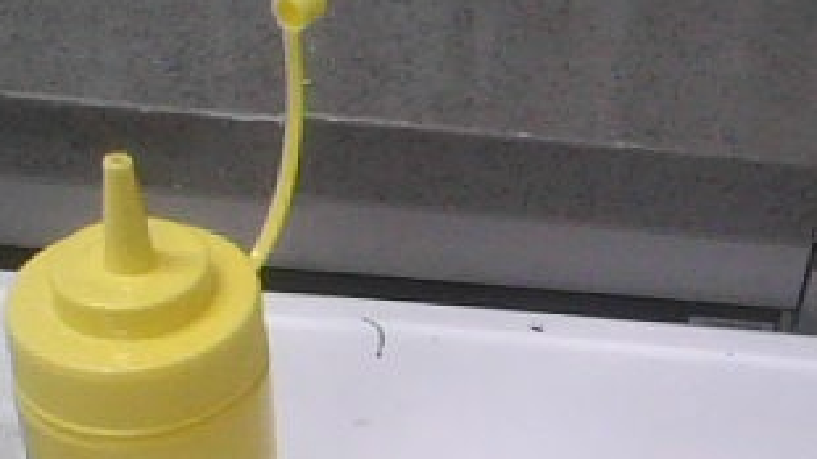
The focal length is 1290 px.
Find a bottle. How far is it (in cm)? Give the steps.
Location: (138, 338)
Opposite edges: (13, 363), (266, 377)
Size in pixels = √((266 − 13)² + (377 − 363)²) = 253 px
Real size ≈ 5.9 cm
Depth = focal length × real size / size in pixels = 1290 × 5.9 / 253 = 30.1 cm
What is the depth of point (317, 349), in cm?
55.3
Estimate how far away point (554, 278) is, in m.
0.57
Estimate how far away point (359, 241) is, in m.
0.57
